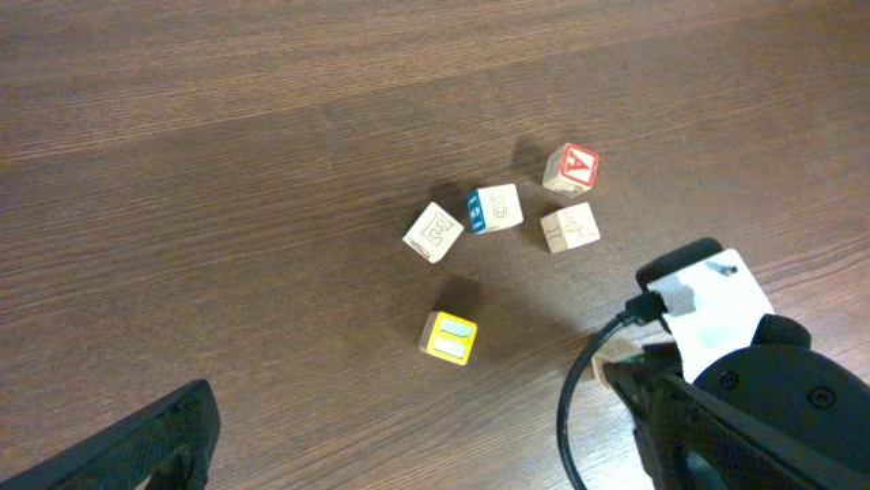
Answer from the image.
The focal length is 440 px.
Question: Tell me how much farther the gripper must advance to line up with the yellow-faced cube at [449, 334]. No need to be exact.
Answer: 18 cm

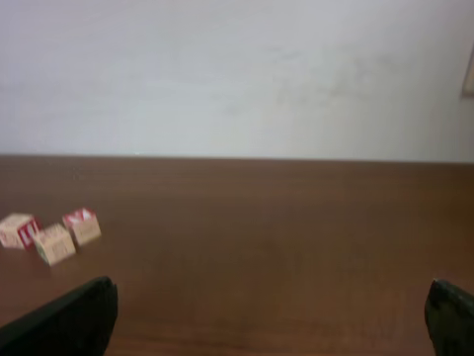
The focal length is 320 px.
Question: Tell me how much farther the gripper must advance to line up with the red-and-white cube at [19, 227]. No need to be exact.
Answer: 26 cm

